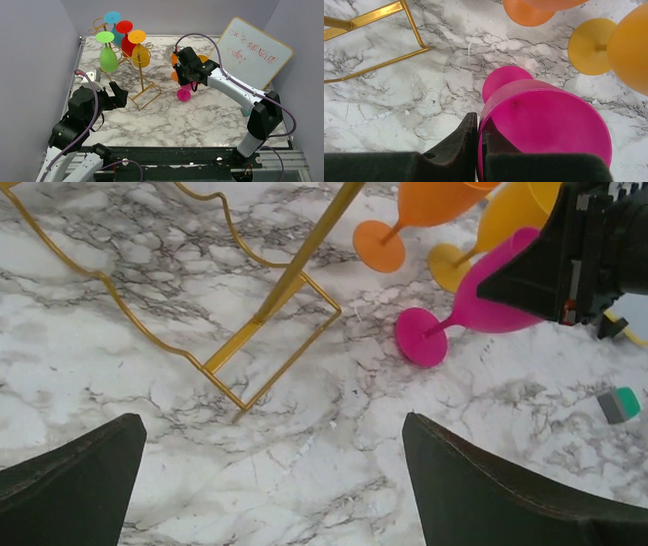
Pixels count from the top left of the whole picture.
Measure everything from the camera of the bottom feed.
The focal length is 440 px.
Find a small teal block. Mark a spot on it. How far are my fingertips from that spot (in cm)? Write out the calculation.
Where the fingertips would meet: pixel (273, 422), depth ≈ 14.9 cm
Small teal block: pixel (618, 406), depth ≈ 60.1 cm
Forward = object depth - fingertip depth = 60.1 - 14.9 = 45.2 cm
Right of the fingertips ≈ 45.7 cm
Down from the fingertips ≈ 3.5 cm
Total distance = √(forward² + right² + down²) = √(45.2² + 45.7² + 3.5²) = 64.4 cm
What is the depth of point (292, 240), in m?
0.511
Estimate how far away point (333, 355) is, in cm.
48.5
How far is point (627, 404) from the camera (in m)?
0.606
